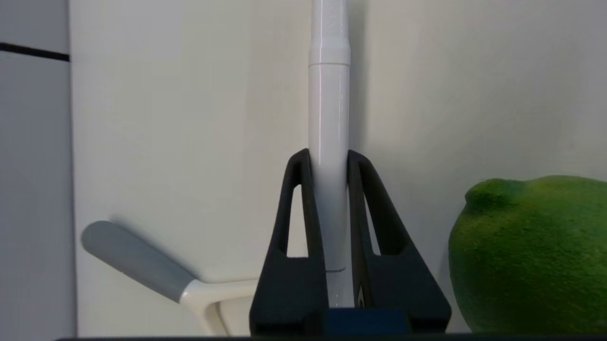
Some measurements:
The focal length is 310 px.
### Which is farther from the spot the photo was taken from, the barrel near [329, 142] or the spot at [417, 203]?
spot at [417, 203]

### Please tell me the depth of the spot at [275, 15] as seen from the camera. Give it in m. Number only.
0.156

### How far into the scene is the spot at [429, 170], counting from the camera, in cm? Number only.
13.9

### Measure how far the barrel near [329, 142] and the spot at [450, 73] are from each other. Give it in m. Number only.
0.062

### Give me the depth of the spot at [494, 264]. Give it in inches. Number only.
3.4

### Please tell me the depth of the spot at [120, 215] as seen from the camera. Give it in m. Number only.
0.227

